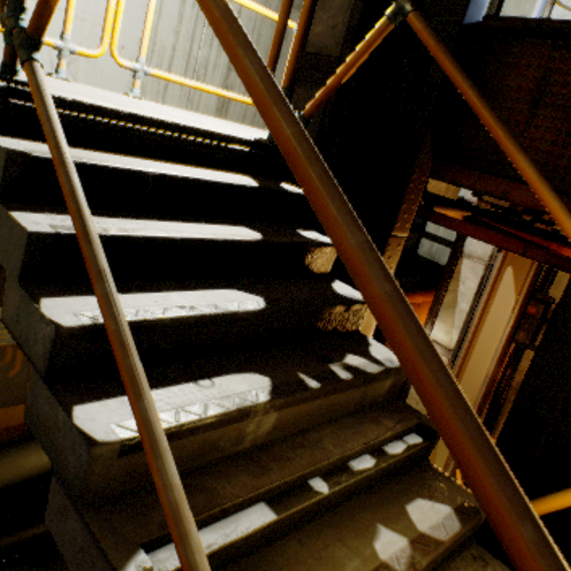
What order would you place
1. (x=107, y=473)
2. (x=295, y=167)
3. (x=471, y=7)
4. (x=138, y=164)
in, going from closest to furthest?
(x=295, y=167) → (x=107, y=473) → (x=138, y=164) → (x=471, y=7)

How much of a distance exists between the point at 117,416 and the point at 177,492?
395 millimetres

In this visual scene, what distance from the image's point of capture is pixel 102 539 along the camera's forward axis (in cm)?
169

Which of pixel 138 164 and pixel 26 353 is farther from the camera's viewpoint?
pixel 138 164

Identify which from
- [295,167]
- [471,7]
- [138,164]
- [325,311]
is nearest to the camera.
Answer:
[295,167]

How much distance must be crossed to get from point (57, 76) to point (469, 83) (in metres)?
3.74

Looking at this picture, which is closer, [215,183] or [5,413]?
[215,183]

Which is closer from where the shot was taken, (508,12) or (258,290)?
(258,290)

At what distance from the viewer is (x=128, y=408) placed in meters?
1.96

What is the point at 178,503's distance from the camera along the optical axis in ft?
5.40

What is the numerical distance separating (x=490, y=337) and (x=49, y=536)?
29.3ft

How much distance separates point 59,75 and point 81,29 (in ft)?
14.6

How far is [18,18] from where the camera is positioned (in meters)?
2.50

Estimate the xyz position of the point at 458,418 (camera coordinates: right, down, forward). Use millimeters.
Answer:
(320, 243, 972)

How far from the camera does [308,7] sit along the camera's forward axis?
3412mm

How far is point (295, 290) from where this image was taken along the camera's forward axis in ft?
10.0

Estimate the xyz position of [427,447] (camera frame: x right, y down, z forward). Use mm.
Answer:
(801, 902, 2965)

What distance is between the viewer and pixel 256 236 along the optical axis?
3002 millimetres

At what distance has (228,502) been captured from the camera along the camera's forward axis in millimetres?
1993

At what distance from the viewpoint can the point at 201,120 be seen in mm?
4533

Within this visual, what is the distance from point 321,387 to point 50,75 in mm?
3961

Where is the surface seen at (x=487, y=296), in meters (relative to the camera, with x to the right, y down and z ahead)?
(2.72, 0.13, 7.00)

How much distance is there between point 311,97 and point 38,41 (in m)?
2.13
